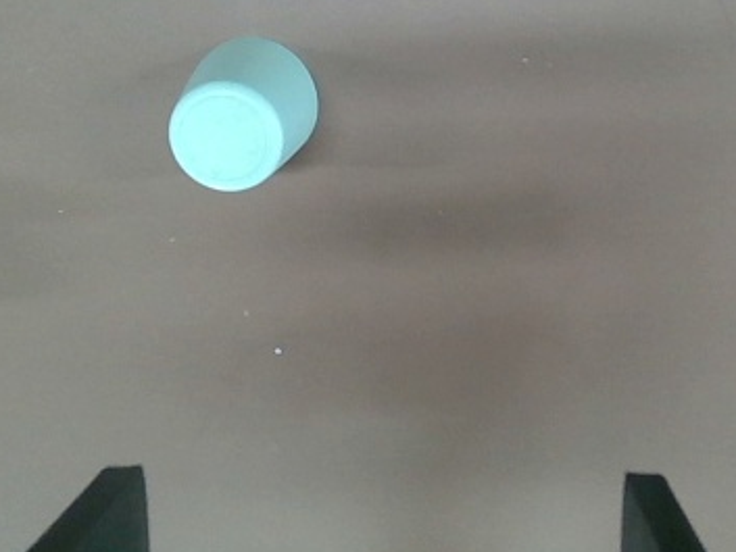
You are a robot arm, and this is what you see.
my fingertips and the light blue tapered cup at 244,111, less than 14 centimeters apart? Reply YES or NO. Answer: NO
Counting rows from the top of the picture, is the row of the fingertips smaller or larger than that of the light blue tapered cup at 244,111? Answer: larger
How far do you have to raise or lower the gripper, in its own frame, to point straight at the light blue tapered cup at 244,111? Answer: up: 7.4 centimeters
